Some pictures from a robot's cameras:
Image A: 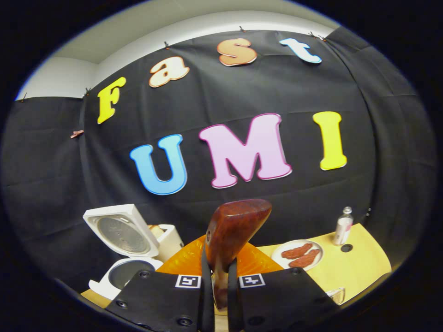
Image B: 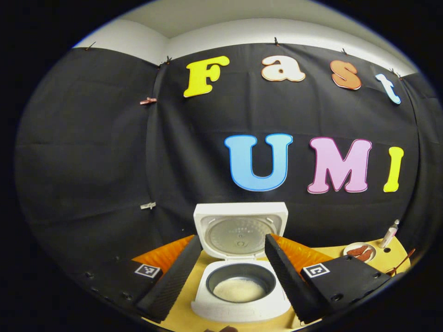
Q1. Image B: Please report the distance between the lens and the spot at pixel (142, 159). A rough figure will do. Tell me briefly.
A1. Its depth is about 79 cm.

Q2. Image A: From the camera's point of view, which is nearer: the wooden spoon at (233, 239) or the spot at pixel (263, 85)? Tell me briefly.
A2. The wooden spoon at (233, 239), by the look of it.

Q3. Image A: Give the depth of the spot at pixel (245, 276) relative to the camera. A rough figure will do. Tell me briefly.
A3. Maybe 6 cm.

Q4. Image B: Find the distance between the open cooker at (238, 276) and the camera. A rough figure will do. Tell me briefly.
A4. Somewhere near 38 cm.

